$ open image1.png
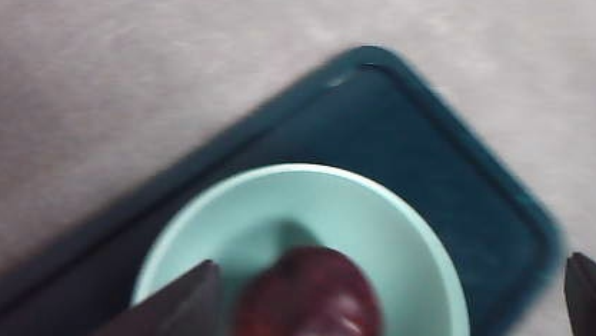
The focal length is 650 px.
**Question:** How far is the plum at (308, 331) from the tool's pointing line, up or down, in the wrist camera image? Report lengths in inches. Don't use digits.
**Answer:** Down by four inches.

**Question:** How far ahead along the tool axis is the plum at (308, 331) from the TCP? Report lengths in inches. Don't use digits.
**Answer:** Four inches.

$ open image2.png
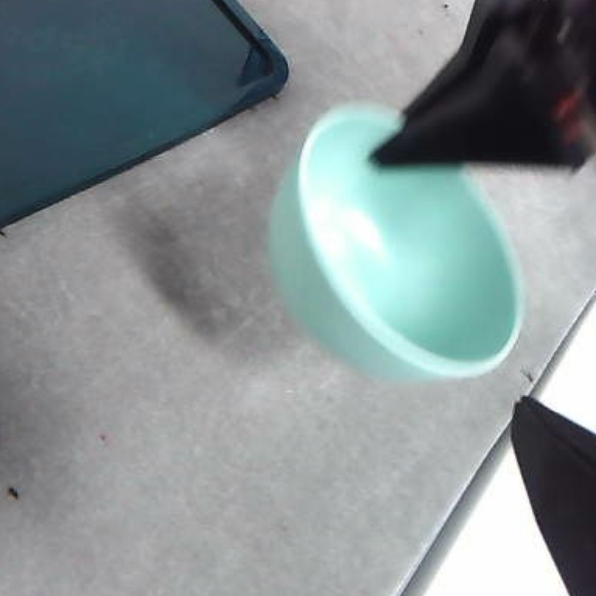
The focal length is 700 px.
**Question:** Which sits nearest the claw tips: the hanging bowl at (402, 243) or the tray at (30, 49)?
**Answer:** The hanging bowl.

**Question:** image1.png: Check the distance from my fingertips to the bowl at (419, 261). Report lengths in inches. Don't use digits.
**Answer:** Six inches.

